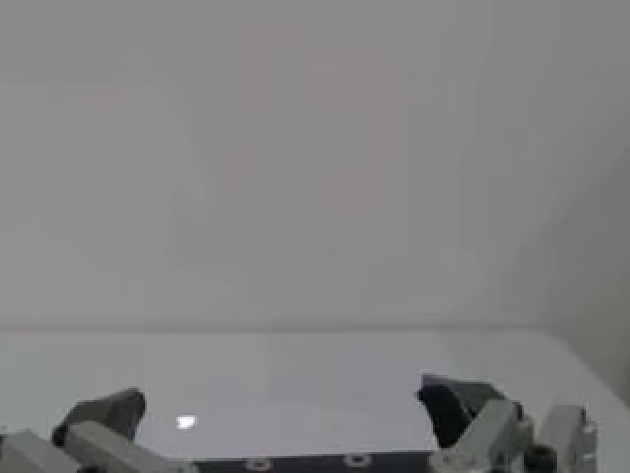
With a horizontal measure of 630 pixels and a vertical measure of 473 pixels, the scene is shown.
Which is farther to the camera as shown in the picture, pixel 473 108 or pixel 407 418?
pixel 473 108

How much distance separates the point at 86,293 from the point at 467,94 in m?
0.35

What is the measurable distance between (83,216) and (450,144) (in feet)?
1.00

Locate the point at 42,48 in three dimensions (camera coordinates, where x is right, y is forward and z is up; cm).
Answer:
(-20.9, 50.4, 14.4)

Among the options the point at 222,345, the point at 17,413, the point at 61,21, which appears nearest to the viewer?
the point at 17,413

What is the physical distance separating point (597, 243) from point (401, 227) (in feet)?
0.54

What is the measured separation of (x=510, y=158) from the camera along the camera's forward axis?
1.853 ft

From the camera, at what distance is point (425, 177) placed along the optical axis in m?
0.56

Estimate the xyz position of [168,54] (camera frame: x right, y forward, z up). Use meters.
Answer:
(-0.113, 0.515, 0.139)

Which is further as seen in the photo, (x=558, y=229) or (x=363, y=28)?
(x=558, y=229)

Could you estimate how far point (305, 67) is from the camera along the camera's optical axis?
527 millimetres

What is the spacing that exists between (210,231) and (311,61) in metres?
0.16

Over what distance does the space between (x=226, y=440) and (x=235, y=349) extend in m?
0.14

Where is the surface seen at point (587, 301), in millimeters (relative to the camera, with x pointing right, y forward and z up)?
(232, 610, -56)

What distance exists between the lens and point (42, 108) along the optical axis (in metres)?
0.52

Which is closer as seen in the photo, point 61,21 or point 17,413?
point 17,413

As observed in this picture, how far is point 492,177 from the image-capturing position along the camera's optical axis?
1.866ft

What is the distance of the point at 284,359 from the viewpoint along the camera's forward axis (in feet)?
1.78

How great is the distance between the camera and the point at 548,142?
0.56 meters

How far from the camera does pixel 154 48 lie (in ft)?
1.68

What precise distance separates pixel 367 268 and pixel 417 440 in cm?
18.7

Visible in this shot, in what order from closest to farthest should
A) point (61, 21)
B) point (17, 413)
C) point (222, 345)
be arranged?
point (17, 413)
point (61, 21)
point (222, 345)

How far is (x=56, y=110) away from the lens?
1.708 ft
